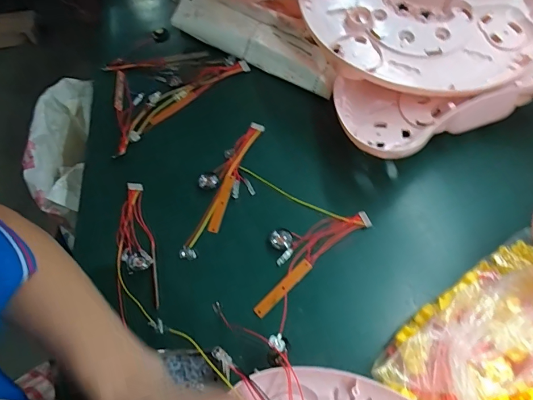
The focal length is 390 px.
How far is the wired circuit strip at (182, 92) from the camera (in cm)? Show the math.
Endpoints: (113, 156), (249, 66)
Real span ≈ 25.3 cm
Apparent span = √((249 − 113)² + (156 − 66)²) = 163 px
Distance = focal length × real span ÷ apparent span = 390 × 25.3 ÷ 163 = 60.5 cm
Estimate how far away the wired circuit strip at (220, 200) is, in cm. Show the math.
Endpoints: (254, 122), (192, 259)
Real span ≈ 19.5 cm
Apparent span = √((254 − 192)² + (259 − 122)²) = 150 px
Distance = focal length × real span ÷ apparent span = 390 × 19.5 ÷ 150 = 50.7 cm
